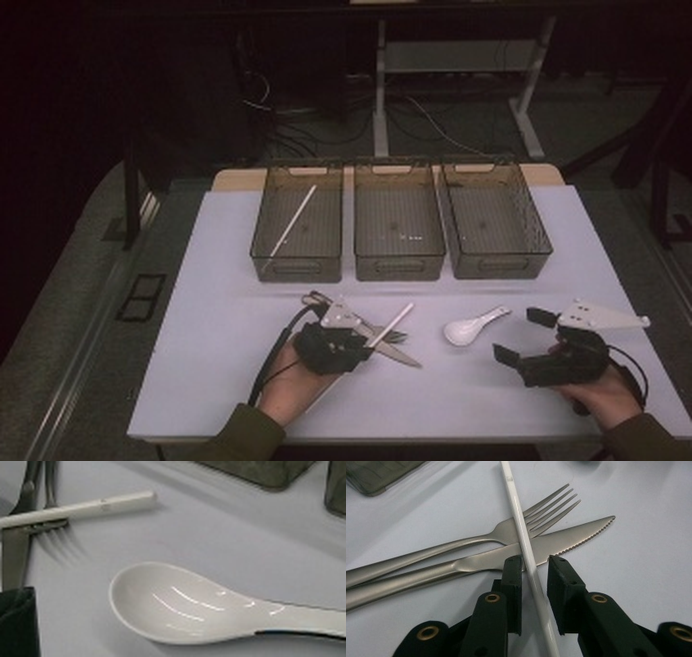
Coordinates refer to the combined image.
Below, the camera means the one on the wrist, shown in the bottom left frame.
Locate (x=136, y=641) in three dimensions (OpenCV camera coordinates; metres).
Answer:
(-0.017, 0.038, 0.180)

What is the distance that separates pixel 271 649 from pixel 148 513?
122 mm

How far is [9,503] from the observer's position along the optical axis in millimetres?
286

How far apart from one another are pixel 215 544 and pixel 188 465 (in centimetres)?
8.8

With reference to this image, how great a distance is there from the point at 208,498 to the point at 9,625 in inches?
7.50

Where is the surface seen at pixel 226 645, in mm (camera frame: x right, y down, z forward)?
(24, 38, 171)

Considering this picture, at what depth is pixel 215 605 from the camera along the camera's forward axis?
17.7 centimetres

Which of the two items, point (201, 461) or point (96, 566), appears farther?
point (201, 461)

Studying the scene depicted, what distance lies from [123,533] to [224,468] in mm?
82

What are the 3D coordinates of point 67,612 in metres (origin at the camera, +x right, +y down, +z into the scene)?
(-0.054, 0.028, 0.200)

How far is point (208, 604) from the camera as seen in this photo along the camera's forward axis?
7.01 inches

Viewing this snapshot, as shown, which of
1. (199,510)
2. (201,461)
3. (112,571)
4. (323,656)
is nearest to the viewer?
(323,656)

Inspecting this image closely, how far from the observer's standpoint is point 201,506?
24.5cm

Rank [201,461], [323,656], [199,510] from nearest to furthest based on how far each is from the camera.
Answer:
1. [323,656]
2. [199,510]
3. [201,461]

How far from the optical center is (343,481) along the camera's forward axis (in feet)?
0.675

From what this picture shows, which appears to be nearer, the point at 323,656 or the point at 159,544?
the point at 323,656

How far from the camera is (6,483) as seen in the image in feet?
1.005

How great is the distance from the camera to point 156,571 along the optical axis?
0.616 ft

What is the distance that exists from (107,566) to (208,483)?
0.300 feet

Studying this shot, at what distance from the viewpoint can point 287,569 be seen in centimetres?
19.6

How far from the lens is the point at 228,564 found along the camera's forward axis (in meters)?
0.206

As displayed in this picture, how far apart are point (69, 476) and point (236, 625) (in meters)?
0.192

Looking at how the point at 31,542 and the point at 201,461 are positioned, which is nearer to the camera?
the point at 31,542
